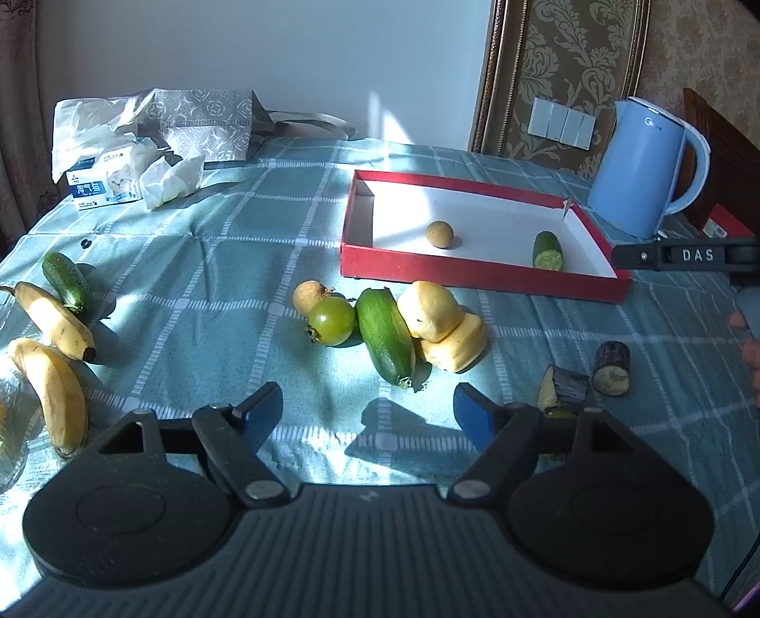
Question: If the robot shifts sideways to the camera's right, does it go toward or away from the small cucumber at pixel 64,281?
Answer: away from

Question: If someone blew on the small cucumber at pixel 64,281 from the side facing the middle of the photo, which way would it drift in the image, right or left?
Answer: left

